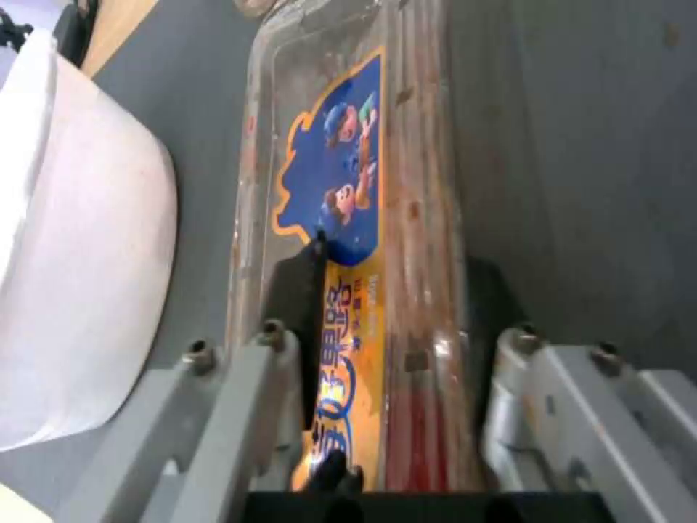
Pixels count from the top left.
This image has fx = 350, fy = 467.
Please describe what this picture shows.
The picture shows a gripper positioned around a long transparent plastic package with a colorful cartoon label, resting on a dark surface beside a white container.
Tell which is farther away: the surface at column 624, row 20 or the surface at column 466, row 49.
the surface at column 466, row 49
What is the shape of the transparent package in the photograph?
The transparent package is long and roughly rectangular.
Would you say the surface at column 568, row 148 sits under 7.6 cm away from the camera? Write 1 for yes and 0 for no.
0
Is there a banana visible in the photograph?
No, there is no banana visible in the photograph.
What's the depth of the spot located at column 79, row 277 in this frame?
19.5 cm
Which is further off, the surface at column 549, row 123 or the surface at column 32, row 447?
the surface at column 32, row 447
